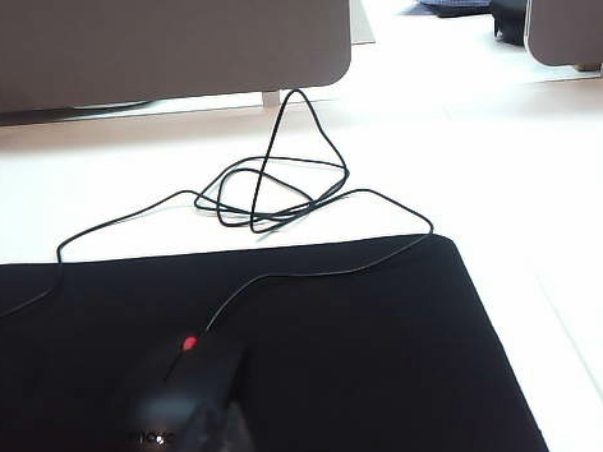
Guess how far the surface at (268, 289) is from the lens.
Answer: about 38.8 cm
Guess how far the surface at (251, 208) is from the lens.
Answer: about 49.8 cm
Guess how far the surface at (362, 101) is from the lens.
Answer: about 71.3 cm
